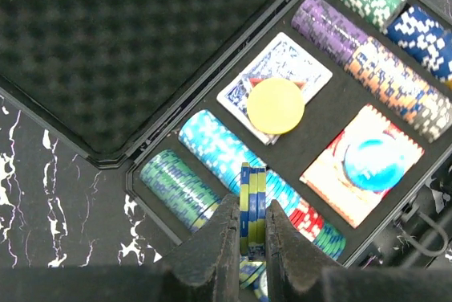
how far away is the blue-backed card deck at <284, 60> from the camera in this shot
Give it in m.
About 0.324 meters
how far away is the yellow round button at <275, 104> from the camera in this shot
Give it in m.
About 0.308 meters
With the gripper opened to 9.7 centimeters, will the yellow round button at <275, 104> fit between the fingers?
Yes
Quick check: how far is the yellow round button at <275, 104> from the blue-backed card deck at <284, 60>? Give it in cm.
About 4.8 centimeters
